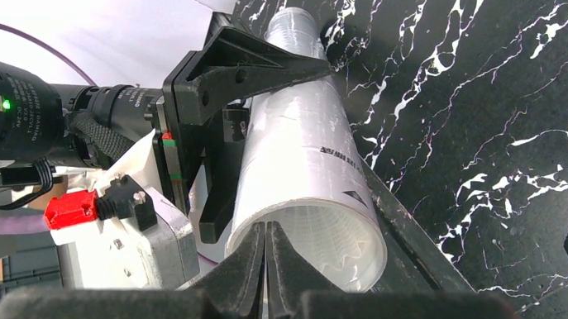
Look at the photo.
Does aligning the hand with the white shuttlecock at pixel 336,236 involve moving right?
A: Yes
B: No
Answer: A
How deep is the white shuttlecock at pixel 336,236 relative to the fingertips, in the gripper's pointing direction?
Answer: 1.1 cm
